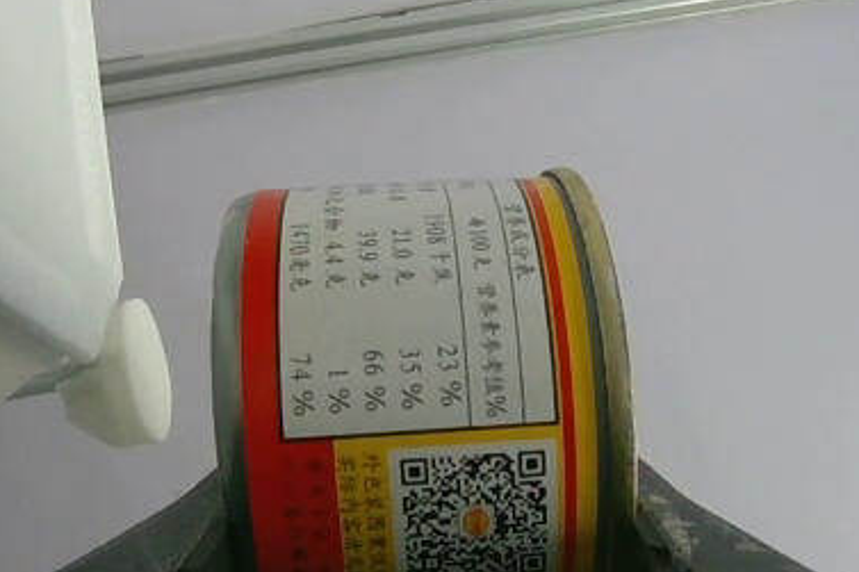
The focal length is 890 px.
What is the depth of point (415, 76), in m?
0.729
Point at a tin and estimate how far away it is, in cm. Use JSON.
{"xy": [422, 397], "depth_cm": 10.0}
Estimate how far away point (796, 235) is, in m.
0.717
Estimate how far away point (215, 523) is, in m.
0.104
